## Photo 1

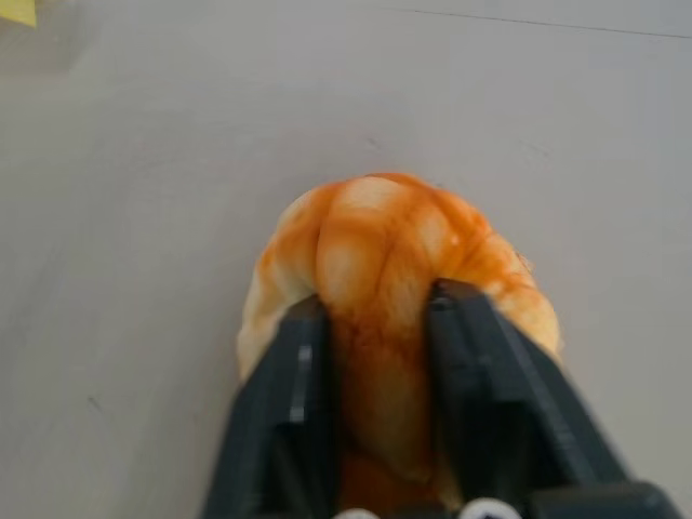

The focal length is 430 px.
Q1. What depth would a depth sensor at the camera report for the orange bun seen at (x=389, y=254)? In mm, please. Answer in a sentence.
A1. The orange bun seen at (x=389, y=254) appears at a camera distance of 82 mm.

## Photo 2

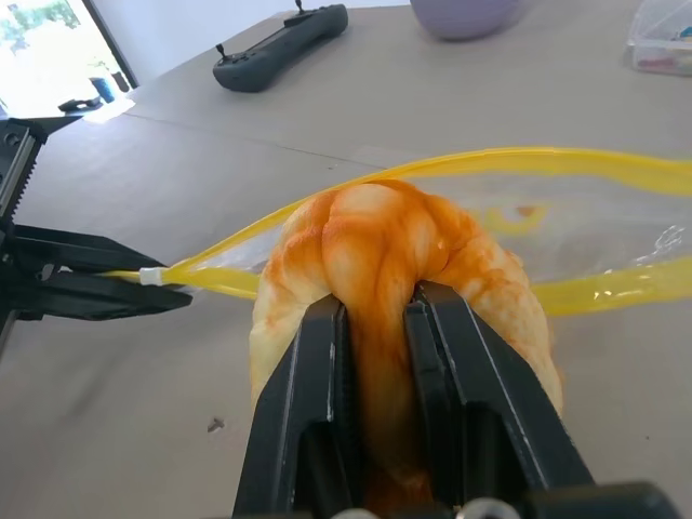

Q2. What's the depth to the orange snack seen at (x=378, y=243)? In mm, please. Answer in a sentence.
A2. From where the picture was taken, the orange snack seen at (x=378, y=243) is about 86 mm away.

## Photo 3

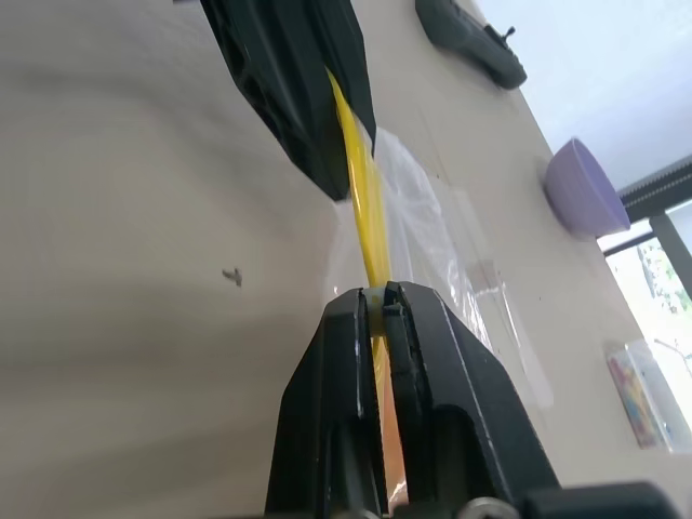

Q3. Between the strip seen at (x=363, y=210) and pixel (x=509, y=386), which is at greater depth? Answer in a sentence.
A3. Comparing how far the strip seen at (x=363, y=210) and pixel (x=509, y=386) are from the camera, the farther is the strip seen at (x=363, y=210).

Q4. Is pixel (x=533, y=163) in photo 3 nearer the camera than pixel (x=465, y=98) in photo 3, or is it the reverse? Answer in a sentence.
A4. Out of pixel (x=533, y=163) in photo 3 and pixel (x=465, y=98) in photo 3, closest to the camera is pixel (x=465, y=98) in photo 3.

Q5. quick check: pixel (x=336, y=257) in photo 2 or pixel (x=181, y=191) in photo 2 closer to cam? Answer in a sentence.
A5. Comparing pixel (x=336, y=257) in photo 2 and pixel (x=181, y=191) in photo 2, the smaller distance from the camera belongs to pixel (x=336, y=257) in photo 2.

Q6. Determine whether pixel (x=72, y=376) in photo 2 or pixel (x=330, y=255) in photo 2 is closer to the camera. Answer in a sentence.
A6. Of pixel (x=72, y=376) in photo 2 and pixel (x=330, y=255) in photo 2, the camera is closer to pixel (x=330, y=255) in photo 2.

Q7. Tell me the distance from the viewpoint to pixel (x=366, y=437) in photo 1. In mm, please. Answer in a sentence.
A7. Looking through the camera, pixel (x=366, y=437) in photo 1 is about 74 mm away.

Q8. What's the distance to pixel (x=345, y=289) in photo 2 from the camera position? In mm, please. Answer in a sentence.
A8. Seen from the camera, pixel (x=345, y=289) in photo 2 lies at a depth of 83 mm.

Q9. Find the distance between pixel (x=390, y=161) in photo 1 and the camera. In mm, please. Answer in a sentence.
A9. Relative to the camera, pixel (x=390, y=161) in photo 1 sits at a depth of 163 mm.

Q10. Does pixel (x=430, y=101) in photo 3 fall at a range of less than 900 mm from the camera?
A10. Yes.

